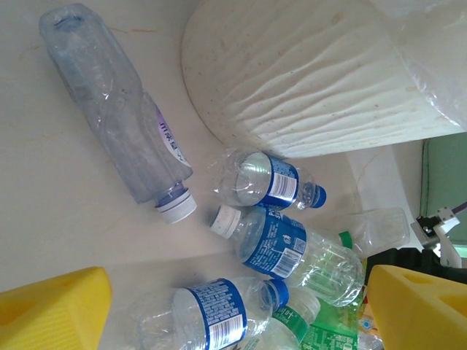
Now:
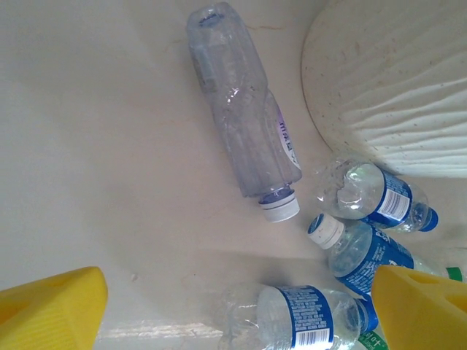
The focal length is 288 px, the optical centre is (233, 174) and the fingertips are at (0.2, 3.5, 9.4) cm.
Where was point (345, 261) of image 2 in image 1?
[248, 245]
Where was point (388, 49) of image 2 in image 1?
[246, 43]
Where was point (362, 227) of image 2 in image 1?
[258, 210]
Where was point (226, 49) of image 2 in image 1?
[89, 52]
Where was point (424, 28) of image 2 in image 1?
[268, 23]
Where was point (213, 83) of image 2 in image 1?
[87, 90]
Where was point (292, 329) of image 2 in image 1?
[205, 325]
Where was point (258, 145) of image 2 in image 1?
[141, 148]
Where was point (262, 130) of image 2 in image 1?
[142, 132]
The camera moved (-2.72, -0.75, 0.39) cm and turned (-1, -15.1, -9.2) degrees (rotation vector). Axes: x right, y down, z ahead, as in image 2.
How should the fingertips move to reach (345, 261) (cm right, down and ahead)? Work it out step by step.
In image 1: (248, 245)
Lens distortion: small
With the camera's turn undone = (248, 245) rotated by (1, 15.1, 9.2) degrees = (314, 251)
Disparity in x = 314 - 345 = -31 px
Pixels from centre = 314 - 233 = 81 px
Depth = (focal length * move right - pixels from centre * move ahead) / disparity = (288 * (-2.72) - 81 * 0.39) / (-31) = (-783.36 - 31.59) / (-31) = -814.95 / (-31) = 26.3 cm
Right of the camera = (x - centre x) * depth / focal length = (345 - 233) * 26.3 / 288 = 10.2 cm
Down from the camera = (y - centre y) * depth / focal length = (261 - 174) * 26.3 / 288 = 7.9 cm
From the fingertips = (right, down, depth) - fingertips = (10.2, 7.9, 26.3) - (0.2, 3.5, 9.4) = (10.0, 4.4, 16.9) cm
If I closed now, would that point be between the fingertips? no
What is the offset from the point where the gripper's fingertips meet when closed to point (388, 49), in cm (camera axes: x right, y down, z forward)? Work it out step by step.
In image 1: (246, 43)
Lens distortion: small
With the camera's turn undone = (246, 43) rotated by (1, 15.1, 9.2) degrees = (348, 39)
Disparity in x = 348 - 388 = -40 px
Pixels from centre = 348 - 233 = 115 px
Depth = (focal length * move right - pixels from centre * move ahead) / disparity = (288 * (-2.72) - 115 * 0.39) / (-40) = (-783.36 - 44.85) / (-40) = -828.21 / (-40) = 20.7 cm
Right of the camera ≈ 11.3 cm
Down from the camera ≈ -9.1 cm
From the fingertips = (right, down, depth) - fingertips = (11.3, -9.1, 20.7) - (0.2, 3.5, 9.4) = (11.1, -12.6, 11.3) cm
If I closed now, would that point be between the fingertips? no
